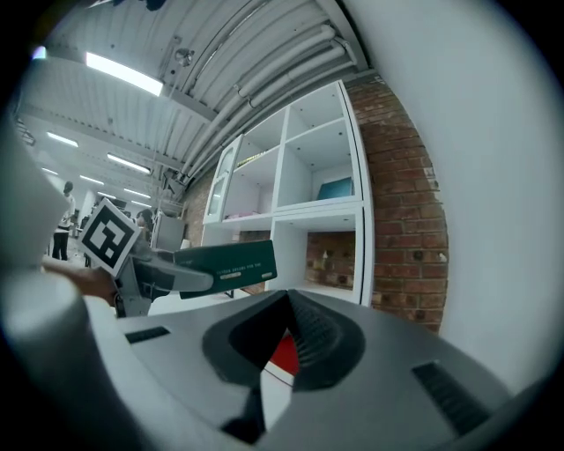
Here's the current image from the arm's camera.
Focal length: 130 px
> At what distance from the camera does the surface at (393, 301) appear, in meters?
It's roughly 0.394 meters from the lens.
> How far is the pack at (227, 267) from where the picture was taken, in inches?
Its depth is about 7.2 inches.
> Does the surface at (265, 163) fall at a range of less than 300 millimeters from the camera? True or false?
False.
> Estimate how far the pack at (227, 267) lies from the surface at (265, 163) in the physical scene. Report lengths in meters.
roughly 0.610 meters
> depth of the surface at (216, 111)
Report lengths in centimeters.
Depth: 148.2 centimeters.
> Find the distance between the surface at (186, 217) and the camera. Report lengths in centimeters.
Maybe 272.0 centimeters.
